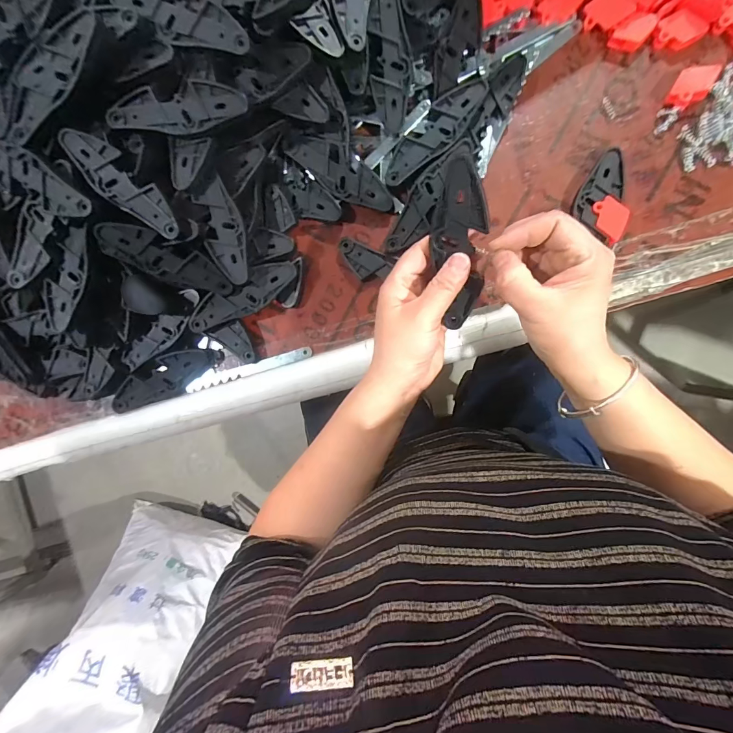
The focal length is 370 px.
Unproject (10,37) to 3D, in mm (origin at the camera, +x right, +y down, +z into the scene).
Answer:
(-302, -279, 312)

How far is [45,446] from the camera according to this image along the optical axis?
0.44 metres

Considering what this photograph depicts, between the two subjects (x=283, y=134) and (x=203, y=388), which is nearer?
(x=283, y=134)

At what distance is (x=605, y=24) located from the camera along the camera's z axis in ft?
1.18

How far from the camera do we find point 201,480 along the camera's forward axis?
1173mm

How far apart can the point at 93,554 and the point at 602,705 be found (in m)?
1.55

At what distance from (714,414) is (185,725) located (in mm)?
1294

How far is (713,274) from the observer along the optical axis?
360mm

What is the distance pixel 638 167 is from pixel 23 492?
1.66 metres

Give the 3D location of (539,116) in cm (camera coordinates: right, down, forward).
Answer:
(17.7, -25.6, 37.6)

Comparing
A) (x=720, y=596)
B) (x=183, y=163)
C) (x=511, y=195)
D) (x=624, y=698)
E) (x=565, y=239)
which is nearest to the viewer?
(x=624, y=698)

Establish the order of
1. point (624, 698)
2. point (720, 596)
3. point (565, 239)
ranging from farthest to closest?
1. point (565, 239)
2. point (720, 596)
3. point (624, 698)

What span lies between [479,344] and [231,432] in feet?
3.18

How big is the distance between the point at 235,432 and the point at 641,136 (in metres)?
1.13

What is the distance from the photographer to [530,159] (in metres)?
0.38

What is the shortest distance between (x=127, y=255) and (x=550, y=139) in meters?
0.44

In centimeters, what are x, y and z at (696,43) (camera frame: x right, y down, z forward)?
(32.0, -31.3, 35.7)

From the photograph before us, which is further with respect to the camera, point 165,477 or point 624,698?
point 165,477

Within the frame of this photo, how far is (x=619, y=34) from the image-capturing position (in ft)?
1.18

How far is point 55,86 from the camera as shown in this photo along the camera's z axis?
31.5 centimetres

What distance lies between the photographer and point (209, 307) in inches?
15.36

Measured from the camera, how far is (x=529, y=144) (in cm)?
37.9

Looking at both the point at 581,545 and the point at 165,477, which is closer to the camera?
the point at 581,545
